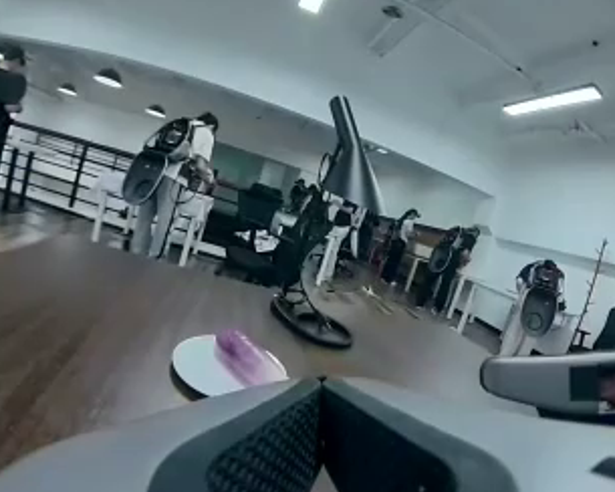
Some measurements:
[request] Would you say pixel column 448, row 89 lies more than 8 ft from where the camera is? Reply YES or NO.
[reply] YES
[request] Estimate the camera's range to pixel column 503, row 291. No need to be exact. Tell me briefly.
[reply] Roughly 12 ft from the viewpoint.
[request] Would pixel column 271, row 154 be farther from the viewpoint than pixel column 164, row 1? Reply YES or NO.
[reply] YES
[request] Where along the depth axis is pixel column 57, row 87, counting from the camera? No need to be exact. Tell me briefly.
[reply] Looks like 12 ft.
